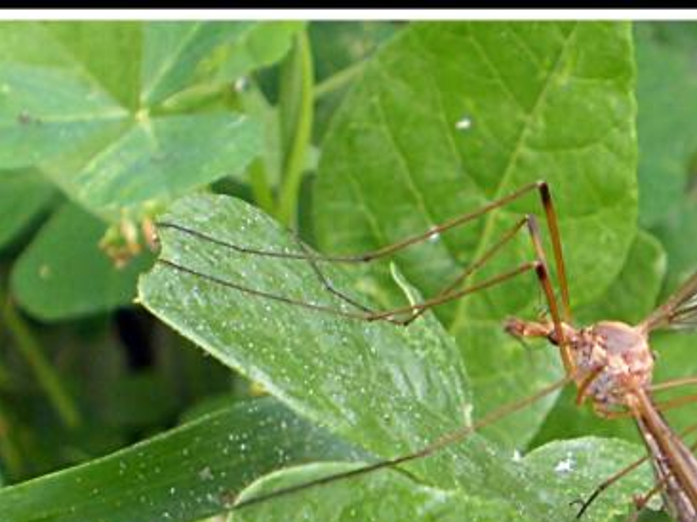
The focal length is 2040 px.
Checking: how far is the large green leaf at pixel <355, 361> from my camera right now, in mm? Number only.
111

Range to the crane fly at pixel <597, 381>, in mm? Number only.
130

